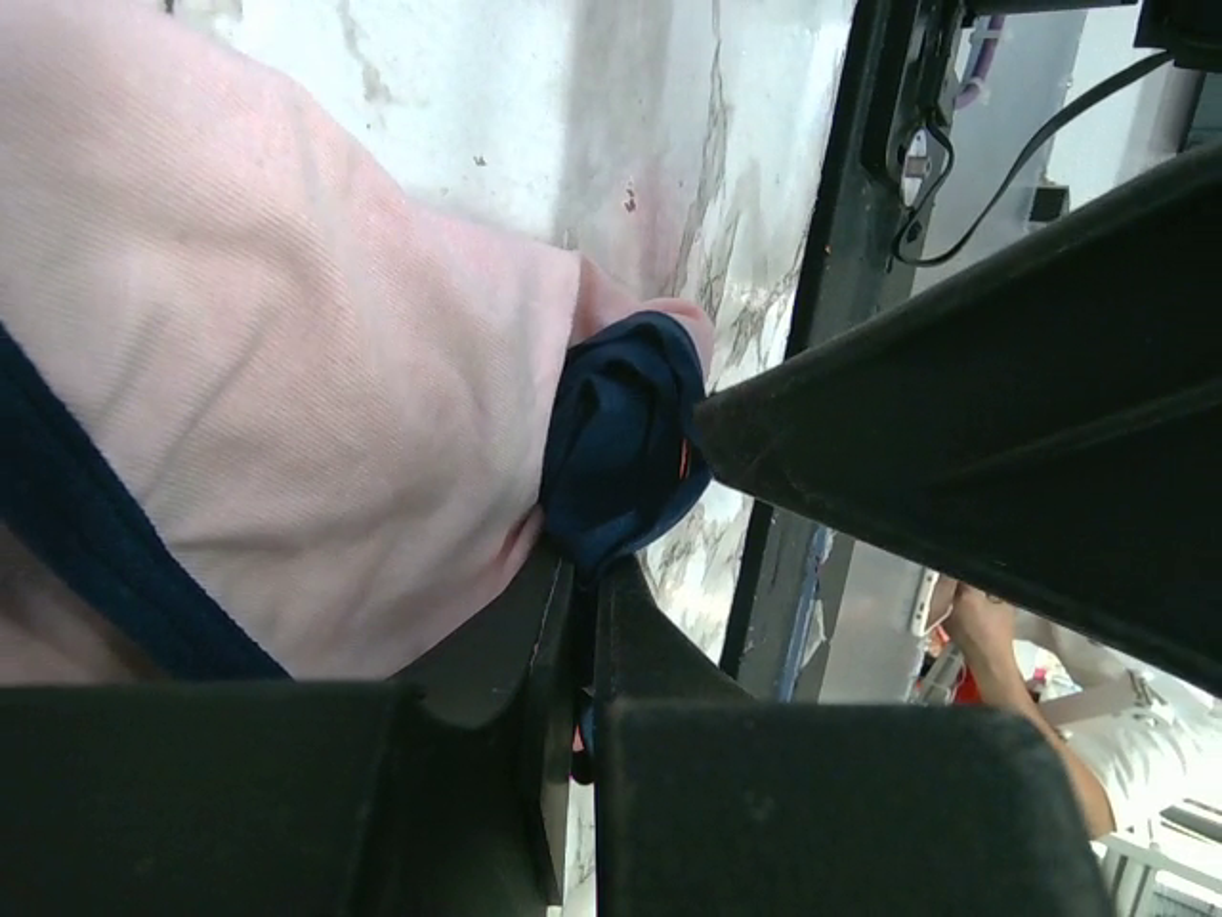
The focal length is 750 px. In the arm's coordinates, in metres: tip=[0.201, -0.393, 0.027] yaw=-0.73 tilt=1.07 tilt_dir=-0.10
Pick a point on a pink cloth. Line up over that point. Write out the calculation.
Pink cloth: at (308, 362)
Where the gripper would land: (539, 547)
Offset right in the image ≈ -0.056 m
Offset up in the image ≈ 0.049 m
Image right, in the arm's axes = (cos(yaw), sin(yaw)) = (cos(-0.73), sin(-0.73)) = (0.745, -0.667)
Image up, in the arm's axes = (-sin(yaw), cos(yaw)) = (0.667, 0.745)
Move = offset right × image right + offset up × image up = -0.056 × (0.745, -0.667) + 0.049 × (0.667, 0.745) = (-0.009, 0.074) m
Target = tip + move = (0.201, -0.393) + (-0.009, 0.074) = (0.192, -0.319) m
Length of the move = √((-0.009)² + 0.074²) = 0.075 m
Lined up before moving (within 0.02 m)? 0.075 ≥ 0.02, so no
